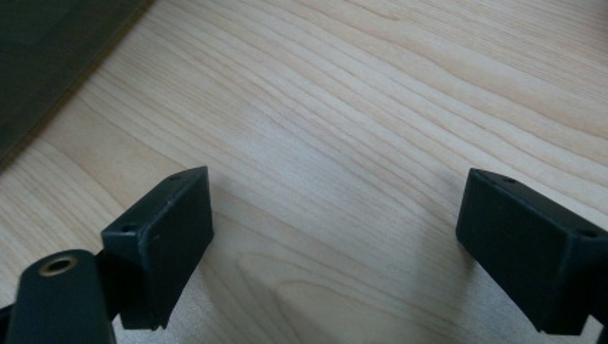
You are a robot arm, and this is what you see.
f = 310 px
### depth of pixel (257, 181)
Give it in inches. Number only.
4.3

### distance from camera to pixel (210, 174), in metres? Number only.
0.112

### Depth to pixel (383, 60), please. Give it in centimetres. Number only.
13.6

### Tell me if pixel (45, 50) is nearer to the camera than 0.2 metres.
Yes

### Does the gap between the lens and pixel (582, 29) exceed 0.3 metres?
No

